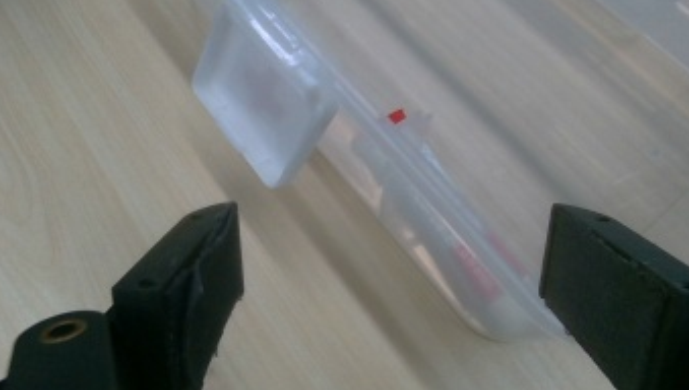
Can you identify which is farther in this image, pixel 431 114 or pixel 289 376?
pixel 431 114

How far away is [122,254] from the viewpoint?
230mm

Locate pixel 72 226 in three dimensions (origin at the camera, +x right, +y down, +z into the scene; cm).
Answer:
(-14.5, 1.7, 23.6)

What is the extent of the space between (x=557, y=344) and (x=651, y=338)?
0.16m

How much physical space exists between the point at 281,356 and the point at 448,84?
17.7 centimetres

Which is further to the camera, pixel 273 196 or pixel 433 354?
pixel 273 196

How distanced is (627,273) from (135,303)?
8.0cm

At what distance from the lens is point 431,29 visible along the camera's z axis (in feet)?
0.90

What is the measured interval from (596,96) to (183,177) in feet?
0.79

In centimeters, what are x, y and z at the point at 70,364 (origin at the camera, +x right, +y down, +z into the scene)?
(-3.6, 2.2, 5.8)

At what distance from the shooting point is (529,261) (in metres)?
0.22

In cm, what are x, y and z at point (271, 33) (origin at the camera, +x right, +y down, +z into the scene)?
(-2.6, -5.7, 15.6)

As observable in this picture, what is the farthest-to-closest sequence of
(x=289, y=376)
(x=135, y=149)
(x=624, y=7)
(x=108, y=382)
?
(x=624, y=7) > (x=135, y=149) > (x=289, y=376) > (x=108, y=382)

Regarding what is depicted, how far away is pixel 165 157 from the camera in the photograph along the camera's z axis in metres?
0.25

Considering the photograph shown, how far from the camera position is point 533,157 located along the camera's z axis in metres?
0.24

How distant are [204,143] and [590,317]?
217mm

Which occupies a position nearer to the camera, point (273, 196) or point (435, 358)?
point (435, 358)

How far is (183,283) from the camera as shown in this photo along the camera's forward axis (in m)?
0.07

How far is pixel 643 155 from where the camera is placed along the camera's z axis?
24.4 cm

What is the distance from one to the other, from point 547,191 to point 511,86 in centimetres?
6.8

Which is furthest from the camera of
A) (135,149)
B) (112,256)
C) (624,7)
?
(624,7)

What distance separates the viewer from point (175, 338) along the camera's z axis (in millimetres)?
69

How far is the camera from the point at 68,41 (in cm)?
27.9
